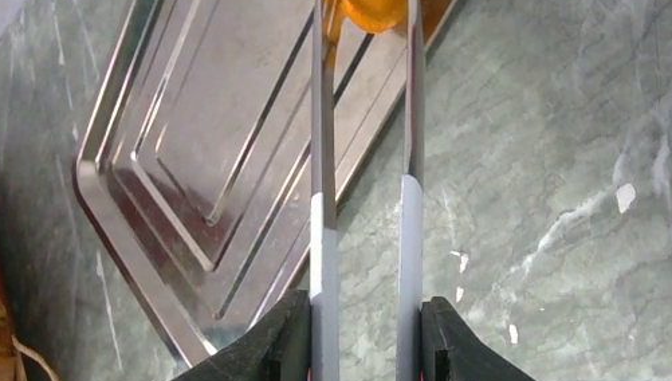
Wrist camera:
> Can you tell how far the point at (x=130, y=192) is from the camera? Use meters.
~0.461 meters
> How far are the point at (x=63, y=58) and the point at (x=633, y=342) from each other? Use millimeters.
~516 millimeters
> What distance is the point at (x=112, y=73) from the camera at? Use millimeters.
~470 millimeters
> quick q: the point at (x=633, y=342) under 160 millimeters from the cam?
No
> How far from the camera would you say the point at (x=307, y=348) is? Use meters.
~0.125 meters
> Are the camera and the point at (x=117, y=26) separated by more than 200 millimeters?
Yes
